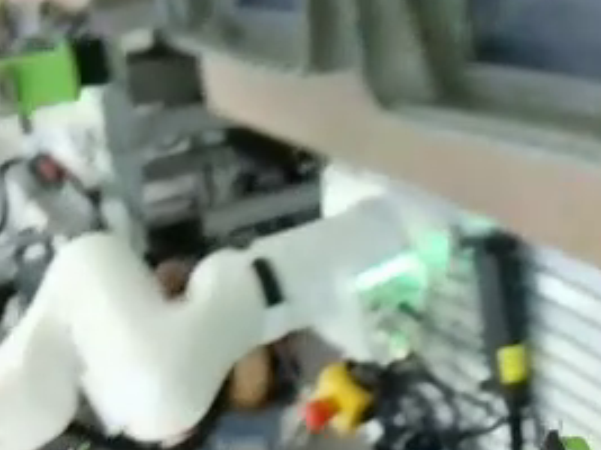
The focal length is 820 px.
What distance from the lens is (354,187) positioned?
102.4cm

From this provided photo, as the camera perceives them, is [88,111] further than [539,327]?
Yes

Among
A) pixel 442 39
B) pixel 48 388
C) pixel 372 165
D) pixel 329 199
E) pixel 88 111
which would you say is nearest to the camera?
pixel 442 39

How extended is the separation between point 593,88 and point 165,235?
65.19 inches

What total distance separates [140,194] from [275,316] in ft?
3.519

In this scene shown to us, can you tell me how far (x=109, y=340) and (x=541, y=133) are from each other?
0.504 metres

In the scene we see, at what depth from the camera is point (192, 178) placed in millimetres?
2285

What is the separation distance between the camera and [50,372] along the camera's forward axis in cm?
81.2

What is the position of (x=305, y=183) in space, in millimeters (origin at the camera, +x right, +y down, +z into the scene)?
(13, -114, 2260)

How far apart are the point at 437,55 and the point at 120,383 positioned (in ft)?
1.471

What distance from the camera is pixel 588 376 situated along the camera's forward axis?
76.6cm

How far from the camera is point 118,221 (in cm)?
190.5

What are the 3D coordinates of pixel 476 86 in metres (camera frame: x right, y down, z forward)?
(0.124, -0.098, 0.570)

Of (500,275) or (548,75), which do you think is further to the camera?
(500,275)

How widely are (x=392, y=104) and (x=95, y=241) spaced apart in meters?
0.440

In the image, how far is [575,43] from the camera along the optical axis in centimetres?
49.1

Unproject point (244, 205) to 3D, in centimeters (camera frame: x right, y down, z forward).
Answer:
(-14.8, -5.1, 216.8)

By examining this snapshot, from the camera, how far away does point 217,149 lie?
231.3 cm

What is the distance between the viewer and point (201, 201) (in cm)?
218.4

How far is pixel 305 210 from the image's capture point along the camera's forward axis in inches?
91.17

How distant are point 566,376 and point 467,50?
388mm

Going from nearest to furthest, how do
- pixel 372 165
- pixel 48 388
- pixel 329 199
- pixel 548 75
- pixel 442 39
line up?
pixel 548 75, pixel 442 39, pixel 372 165, pixel 48 388, pixel 329 199
